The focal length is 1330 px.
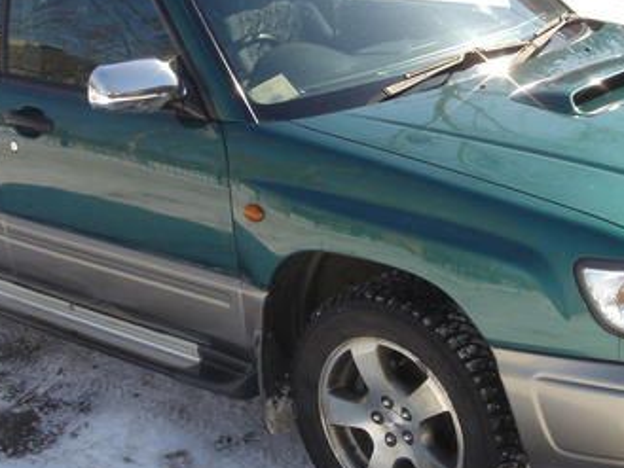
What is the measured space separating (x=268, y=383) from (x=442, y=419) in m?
0.59

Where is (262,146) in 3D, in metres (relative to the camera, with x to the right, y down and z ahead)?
(-0.14, -0.24, 3.72)

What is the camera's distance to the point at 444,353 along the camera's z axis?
336 cm

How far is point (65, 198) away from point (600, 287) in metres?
1.96

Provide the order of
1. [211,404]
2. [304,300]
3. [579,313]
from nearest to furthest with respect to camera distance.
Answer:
[579,313] < [304,300] < [211,404]

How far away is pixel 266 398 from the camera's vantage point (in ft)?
12.9

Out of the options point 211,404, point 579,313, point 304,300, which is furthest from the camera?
point 211,404

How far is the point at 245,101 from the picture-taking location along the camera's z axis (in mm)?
3823

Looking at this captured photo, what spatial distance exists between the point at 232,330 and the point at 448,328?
2.79 feet

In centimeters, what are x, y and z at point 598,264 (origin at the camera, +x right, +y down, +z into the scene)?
(66, 7, 307)

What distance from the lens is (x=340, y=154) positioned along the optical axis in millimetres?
3557

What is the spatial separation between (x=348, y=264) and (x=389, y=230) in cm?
41

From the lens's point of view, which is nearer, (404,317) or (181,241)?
(404,317)

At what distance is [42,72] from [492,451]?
2041 mm

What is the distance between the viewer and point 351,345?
3593 mm

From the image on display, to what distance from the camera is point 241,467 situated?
4231 mm

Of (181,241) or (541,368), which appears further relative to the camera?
(181,241)

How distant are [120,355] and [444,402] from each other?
4.32 ft

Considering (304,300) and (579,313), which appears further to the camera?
(304,300)

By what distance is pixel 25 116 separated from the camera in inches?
174

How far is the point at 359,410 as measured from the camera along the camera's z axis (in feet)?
12.0

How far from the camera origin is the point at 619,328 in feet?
10.1

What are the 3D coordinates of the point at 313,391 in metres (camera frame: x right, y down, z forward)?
(0.01, 0.44, 3.72)
